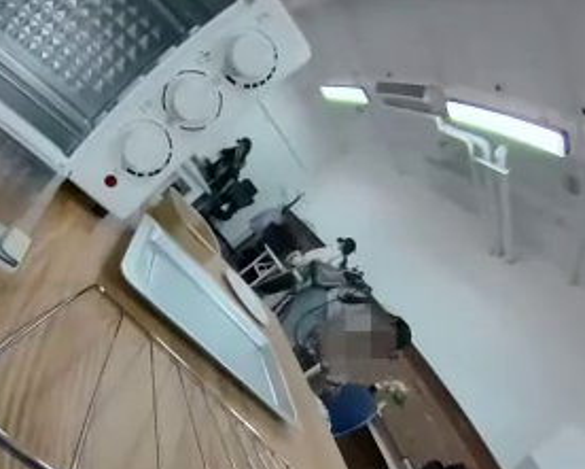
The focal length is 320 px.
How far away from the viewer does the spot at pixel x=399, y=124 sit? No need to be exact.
Around 420 centimetres.

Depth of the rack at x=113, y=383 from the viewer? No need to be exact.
Around 16 centimetres.

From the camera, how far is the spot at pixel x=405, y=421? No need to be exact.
Close to 252 centimetres.

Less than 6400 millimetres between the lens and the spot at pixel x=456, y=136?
Yep.

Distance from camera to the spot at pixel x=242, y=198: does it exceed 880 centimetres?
Nope.

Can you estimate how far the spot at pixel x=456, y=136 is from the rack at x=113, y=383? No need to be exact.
Around 341 centimetres, point to point.

